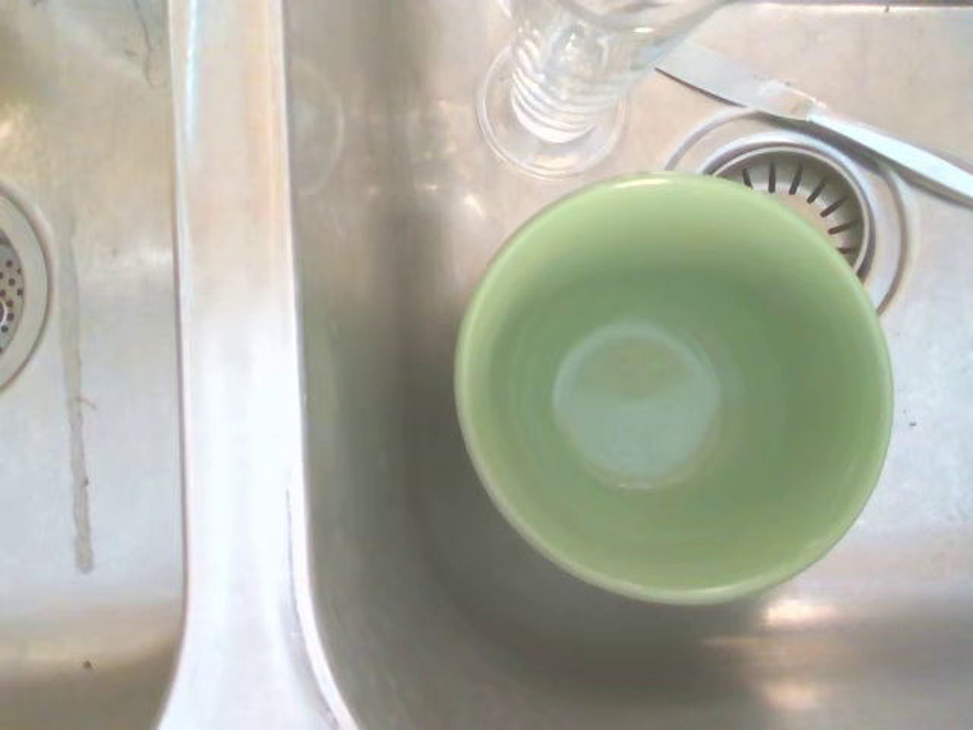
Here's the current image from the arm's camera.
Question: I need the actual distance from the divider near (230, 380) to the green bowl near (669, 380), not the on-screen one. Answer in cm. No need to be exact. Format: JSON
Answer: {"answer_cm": 23}

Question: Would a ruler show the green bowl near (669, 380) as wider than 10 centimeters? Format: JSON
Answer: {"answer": true}

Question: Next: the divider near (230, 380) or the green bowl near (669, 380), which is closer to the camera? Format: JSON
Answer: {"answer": "divider"}

